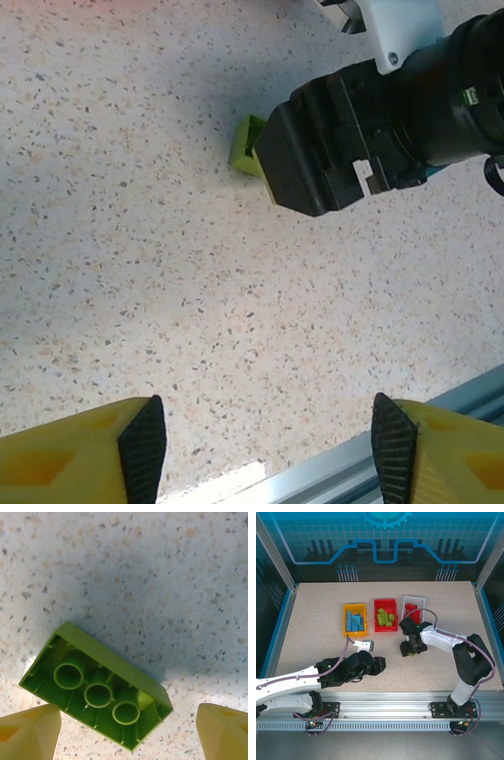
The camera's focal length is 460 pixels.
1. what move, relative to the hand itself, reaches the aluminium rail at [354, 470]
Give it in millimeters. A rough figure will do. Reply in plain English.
About 57 millimeters to the right, 197 millimeters down and 142 millimeters forward.
